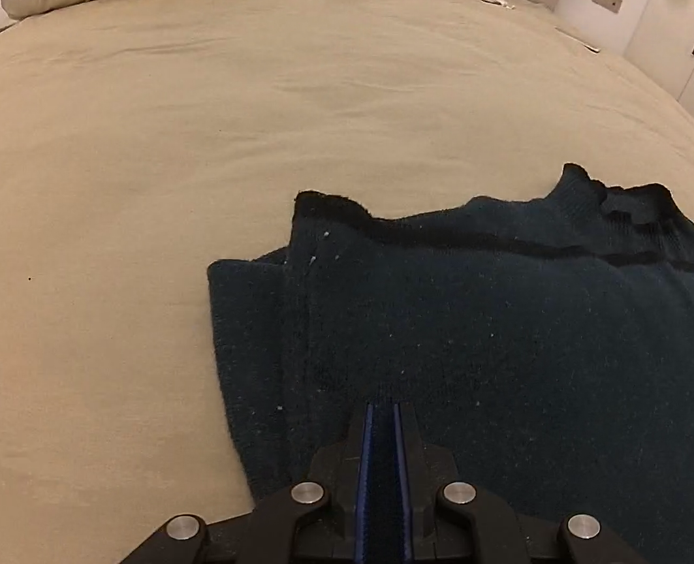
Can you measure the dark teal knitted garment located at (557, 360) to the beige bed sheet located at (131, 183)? Roughly 21.9 centimeters.
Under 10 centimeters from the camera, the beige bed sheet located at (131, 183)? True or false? False.
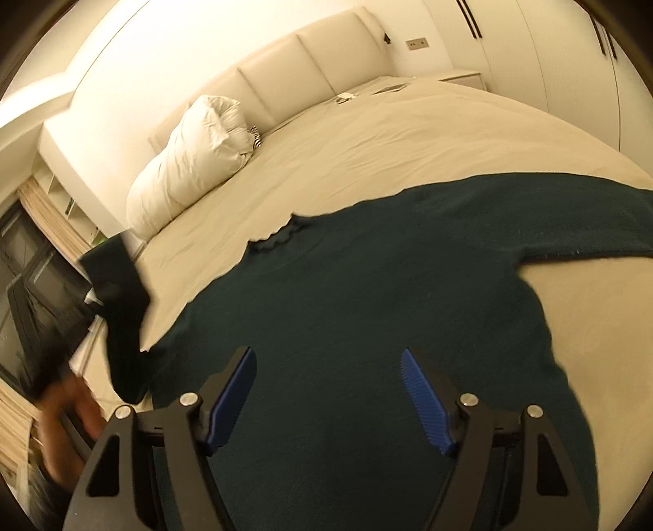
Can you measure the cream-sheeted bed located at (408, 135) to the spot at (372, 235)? Roughly 31.5 centimeters.
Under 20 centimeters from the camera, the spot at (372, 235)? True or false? False.
